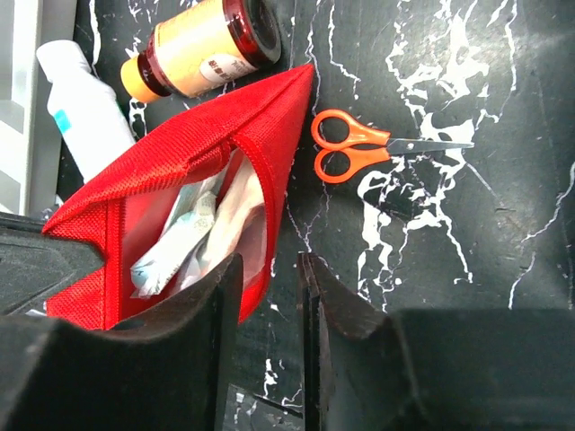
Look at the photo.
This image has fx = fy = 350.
How much distance separates the camera from the spot at (x=350, y=321)?
[1] 3 cm [2] 4 cm [3] 7 cm
3

Depth estimate for the spot at (x=80, y=115), please.
[1] 34 cm [2] 24 cm
2

Is the gap between the camera and the spot at (x=199, y=83) smaller than 10 cm?
[1] No [2] Yes
1

Estimate depth: the spot at (x=398, y=61).
[1] 19 cm [2] 41 cm
1

For my depth test, please say which of the spot at (x=415, y=162) and the spot at (x=168, y=240) is the farther object.
[1] the spot at (x=168, y=240) [2] the spot at (x=415, y=162)
2

